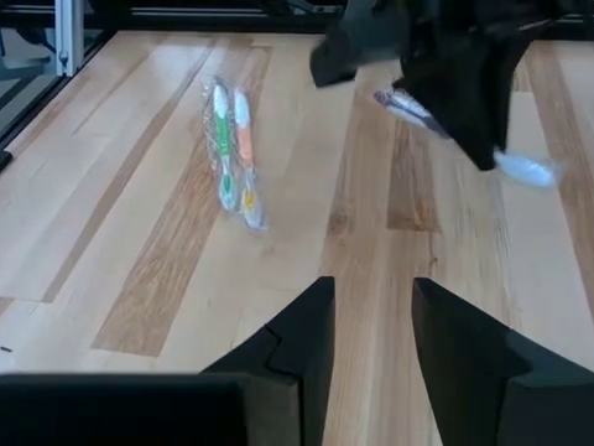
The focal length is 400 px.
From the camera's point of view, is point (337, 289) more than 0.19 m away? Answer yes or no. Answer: yes
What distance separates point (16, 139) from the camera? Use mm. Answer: 408 mm
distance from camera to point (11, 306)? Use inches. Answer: 11.3 in
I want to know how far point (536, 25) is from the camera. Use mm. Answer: 218 mm
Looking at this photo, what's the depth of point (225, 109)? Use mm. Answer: 390 mm
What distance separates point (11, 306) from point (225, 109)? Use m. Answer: 0.230 m
